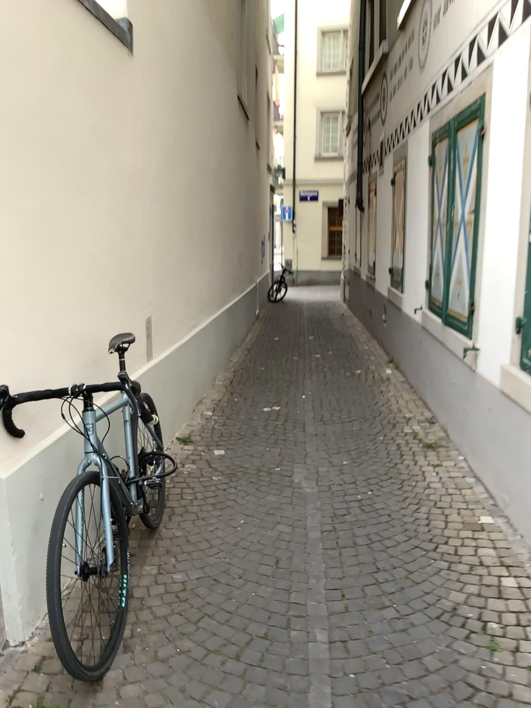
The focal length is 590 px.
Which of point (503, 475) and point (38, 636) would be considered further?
point (503, 475)

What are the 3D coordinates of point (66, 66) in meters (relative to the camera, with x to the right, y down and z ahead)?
(-0.86, -1.22, 2.52)

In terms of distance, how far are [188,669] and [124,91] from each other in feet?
9.48

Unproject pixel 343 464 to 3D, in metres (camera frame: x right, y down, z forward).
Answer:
(0.52, 0.77, 4.02)

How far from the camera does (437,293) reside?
4.77m

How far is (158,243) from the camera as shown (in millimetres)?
3980

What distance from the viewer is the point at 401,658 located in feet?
7.01

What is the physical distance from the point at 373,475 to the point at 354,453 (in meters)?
0.41

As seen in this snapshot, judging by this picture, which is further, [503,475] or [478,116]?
[478,116]

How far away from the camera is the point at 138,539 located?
9.53 ft

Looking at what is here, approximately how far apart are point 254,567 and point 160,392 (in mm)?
1758

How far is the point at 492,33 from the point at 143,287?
8.26 feet

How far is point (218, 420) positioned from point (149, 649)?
2.83 meters

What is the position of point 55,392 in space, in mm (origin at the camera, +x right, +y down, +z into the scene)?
(-771, 149, 2152)

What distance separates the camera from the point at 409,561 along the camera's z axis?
277 centimetres

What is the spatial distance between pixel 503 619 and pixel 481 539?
2.11 feet

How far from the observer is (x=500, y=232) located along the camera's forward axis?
3.33 meters

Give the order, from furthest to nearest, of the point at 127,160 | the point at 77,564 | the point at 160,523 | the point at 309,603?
the point at 127,160
the point at 160,523
the point at 309,603
the point at 77,564

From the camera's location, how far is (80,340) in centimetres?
272

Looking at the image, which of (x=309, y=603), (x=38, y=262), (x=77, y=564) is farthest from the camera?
(x=309, y=603)

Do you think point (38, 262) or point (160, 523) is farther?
point (160, 523)

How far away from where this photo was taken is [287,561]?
111 inches

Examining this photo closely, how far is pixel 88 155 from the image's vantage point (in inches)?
110
